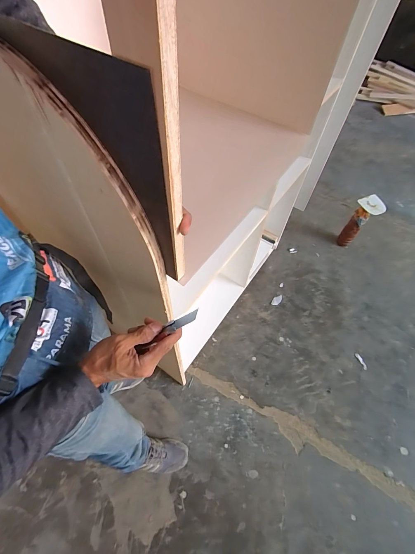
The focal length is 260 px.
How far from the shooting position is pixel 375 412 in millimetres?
1129

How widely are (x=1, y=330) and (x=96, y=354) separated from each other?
0.11 m

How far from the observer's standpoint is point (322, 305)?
54.26 inches

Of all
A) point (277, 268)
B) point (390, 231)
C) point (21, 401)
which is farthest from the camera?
point (390, 231)

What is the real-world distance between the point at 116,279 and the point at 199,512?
0.94m

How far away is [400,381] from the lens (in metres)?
1.19

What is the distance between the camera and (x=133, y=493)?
96.8 centimetres

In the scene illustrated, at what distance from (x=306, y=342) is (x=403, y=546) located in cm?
73.9

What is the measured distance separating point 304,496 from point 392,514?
0.32 meters

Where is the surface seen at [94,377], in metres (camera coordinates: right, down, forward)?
(-0.158, 0.140, 0.367)

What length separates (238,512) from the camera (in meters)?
0.94

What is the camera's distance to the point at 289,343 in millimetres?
1275

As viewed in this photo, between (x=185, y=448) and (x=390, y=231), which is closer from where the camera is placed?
(x=185, y=448)

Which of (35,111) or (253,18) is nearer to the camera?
(35,111)

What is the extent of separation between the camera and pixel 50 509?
3.025 ft

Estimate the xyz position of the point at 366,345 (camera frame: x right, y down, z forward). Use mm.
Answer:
(772, 332, 1283)

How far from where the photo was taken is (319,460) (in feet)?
3.42

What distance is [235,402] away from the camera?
1135 mm

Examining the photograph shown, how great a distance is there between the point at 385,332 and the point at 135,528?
53.03 inches

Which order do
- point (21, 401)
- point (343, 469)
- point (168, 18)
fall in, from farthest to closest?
point (343, 469) → point (21, 401) → point (168, 18)

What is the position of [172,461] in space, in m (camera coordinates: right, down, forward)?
(-0.130, 0.689, 0.984)

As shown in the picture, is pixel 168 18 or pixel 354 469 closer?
pixel 168 18

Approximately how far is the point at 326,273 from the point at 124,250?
1315mm
